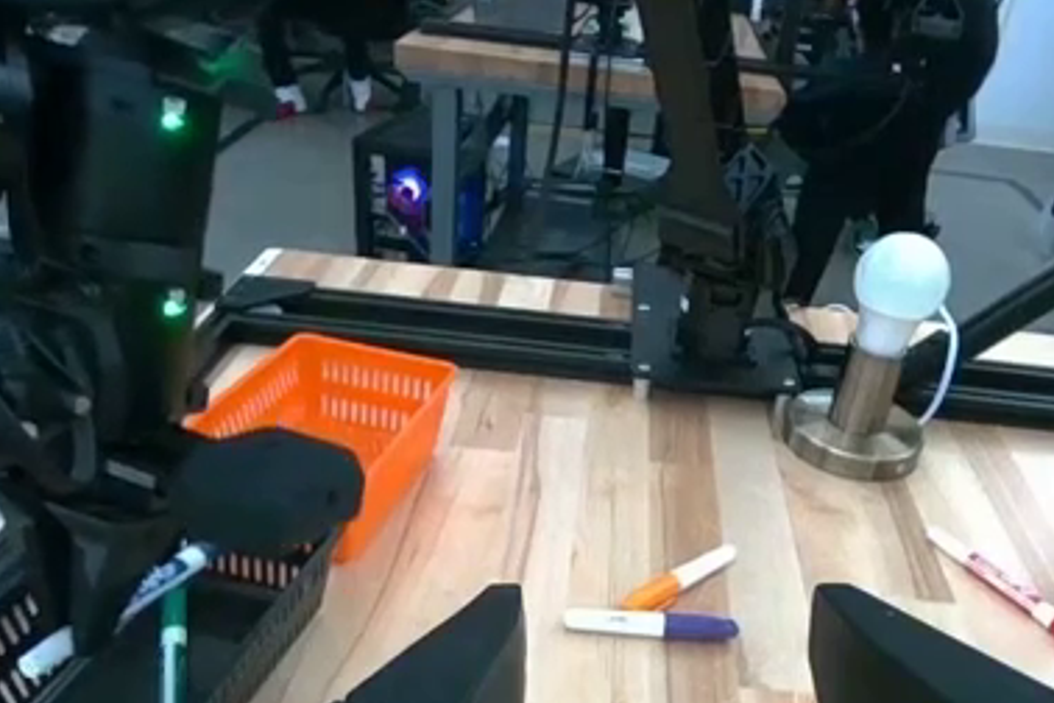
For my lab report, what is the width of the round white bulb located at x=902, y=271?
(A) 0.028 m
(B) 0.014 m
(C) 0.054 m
C

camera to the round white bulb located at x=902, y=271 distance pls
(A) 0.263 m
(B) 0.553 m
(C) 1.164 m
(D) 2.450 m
B

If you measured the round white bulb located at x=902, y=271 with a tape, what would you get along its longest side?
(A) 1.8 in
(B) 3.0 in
B

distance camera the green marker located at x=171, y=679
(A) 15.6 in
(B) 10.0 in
A

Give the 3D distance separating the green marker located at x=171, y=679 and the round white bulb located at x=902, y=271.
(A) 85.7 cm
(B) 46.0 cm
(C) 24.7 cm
B

